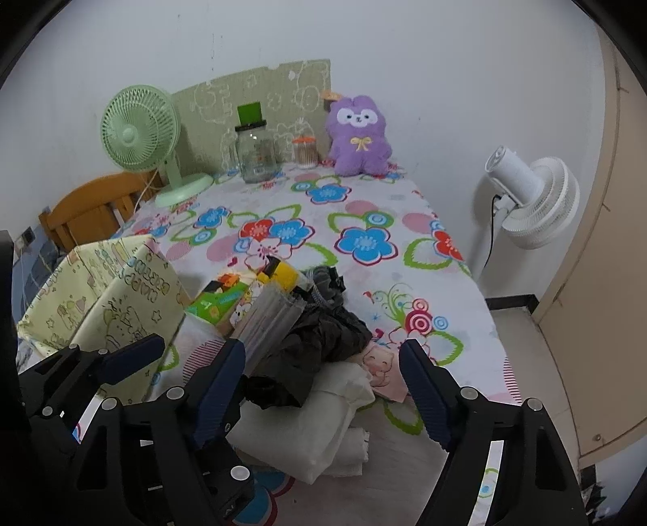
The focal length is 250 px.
range to the black cloth at (324,339): 16 centimeters
distance camera to the pink cartoon cloth at (379,364): 18 centimeters
the purple plush at (357,138) to the green fan at (141,134) dist: 46 centimeters
straight-line distance the grey sock at (330,281) to the spot at (328,161): 49 centimeters
